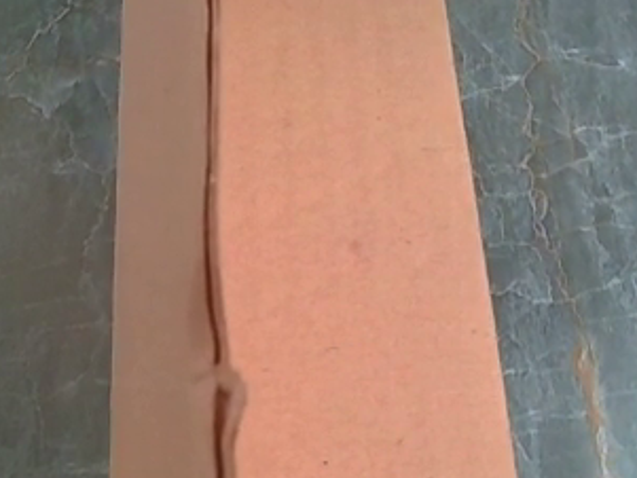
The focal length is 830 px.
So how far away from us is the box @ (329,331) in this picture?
about 7.7cm
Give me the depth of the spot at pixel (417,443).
about 7.5cm
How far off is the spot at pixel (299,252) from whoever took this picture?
about 8.0cm
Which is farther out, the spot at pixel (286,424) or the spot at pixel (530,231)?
the spot at pixel (530,231)
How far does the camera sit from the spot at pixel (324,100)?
about 9.0cm
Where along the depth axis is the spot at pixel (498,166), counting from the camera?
about 22.1cm
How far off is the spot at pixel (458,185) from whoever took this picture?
about 9.0cm
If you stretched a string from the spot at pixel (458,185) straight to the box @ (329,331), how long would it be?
about 2.4cm
